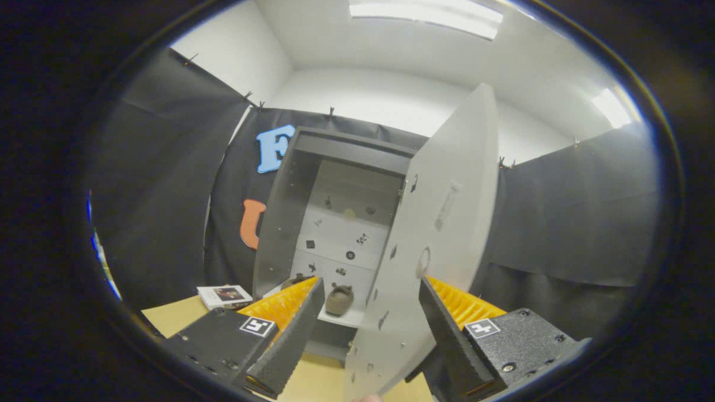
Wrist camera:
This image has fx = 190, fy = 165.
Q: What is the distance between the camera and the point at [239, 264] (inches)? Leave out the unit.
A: 41.6
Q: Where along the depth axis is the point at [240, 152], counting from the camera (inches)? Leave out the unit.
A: 43.5
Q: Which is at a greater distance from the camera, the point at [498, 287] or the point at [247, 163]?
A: point at [247, 163]
